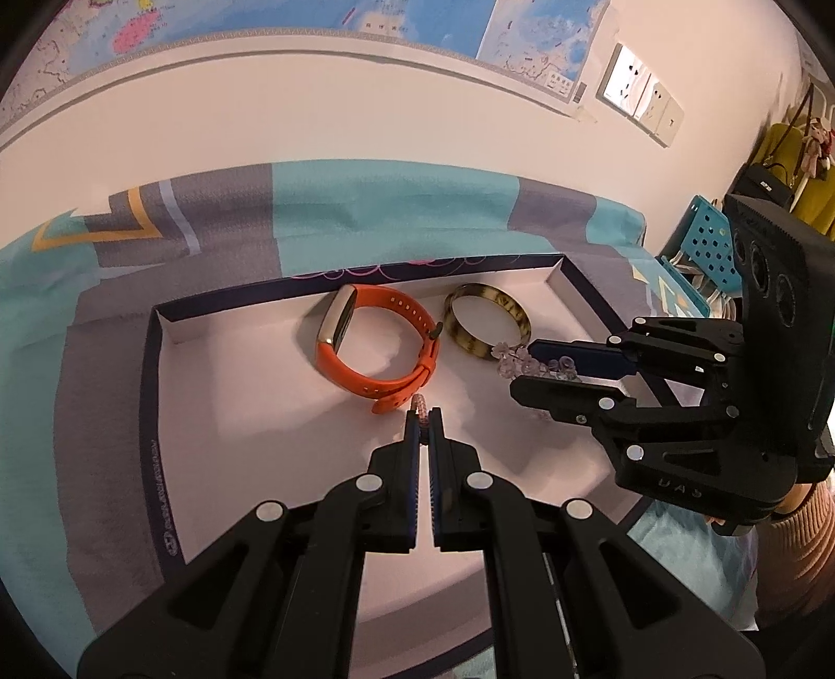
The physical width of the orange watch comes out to 2.4in.
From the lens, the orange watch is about 5.8in away.
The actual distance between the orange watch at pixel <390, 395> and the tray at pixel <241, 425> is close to 2.8in.
